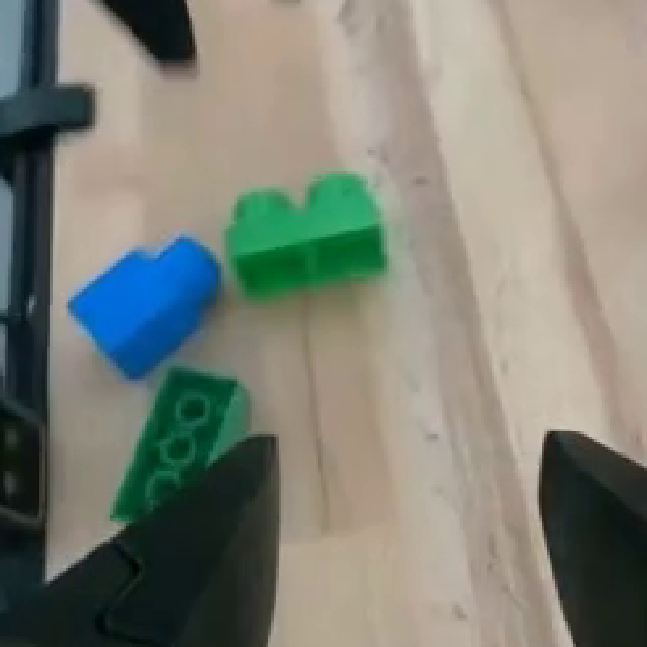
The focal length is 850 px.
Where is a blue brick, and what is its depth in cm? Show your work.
Position in the image: (143, 303)
Opposite edges: (98, 344), (209, 255)
Size in pixels = sqrt((209 - 98)^2 + (344 - 255)^2) = 142 px
Actual size ≈ 5.7 cm
Distance from the camera = focal length * actual size / size in pixels = 850 * 5.7 / 142 = 34.1 cm
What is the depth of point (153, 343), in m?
0.344
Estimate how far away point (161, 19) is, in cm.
19.1
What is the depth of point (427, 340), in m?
0.345
